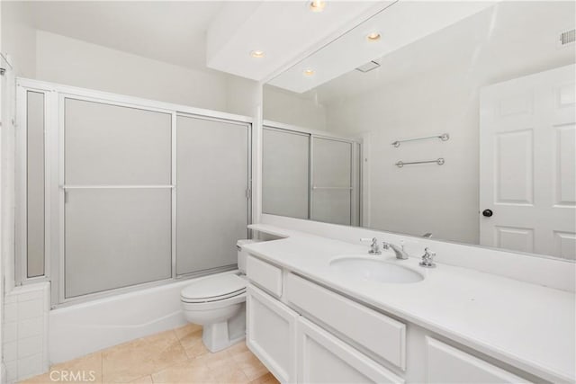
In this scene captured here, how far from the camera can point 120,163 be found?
196 centimetres

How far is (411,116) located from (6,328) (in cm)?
261

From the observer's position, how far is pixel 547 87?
3.11 ft

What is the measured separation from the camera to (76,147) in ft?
5.92

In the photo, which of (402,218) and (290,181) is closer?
(402,218)

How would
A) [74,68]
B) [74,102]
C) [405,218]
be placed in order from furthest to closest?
[74,68], [74,102], [405,218]

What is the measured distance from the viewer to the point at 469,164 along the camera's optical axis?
1.18 metres

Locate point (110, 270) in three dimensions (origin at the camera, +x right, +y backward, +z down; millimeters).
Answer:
(-1322, -1932, 582)

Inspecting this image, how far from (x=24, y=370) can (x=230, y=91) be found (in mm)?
2851

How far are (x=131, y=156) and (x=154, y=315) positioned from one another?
1.25 metres

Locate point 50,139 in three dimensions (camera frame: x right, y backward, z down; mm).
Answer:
(-1569, -1719, -345)

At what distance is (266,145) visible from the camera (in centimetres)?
243

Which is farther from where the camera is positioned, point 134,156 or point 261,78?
point 261,78

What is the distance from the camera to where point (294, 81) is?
7.00 feet

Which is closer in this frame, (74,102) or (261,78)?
(74,102)

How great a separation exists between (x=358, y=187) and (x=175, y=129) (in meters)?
1.58

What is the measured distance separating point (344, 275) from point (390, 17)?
54.5 inches

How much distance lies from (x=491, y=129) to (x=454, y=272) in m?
0.62

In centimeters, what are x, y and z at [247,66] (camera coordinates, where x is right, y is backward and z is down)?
(-33, -216, -104)

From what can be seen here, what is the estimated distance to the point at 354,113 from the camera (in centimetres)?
170

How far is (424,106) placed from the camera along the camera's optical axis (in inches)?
52.7

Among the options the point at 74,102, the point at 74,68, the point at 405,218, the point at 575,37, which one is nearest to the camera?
the point at 575,37

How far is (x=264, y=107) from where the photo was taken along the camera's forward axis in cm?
245
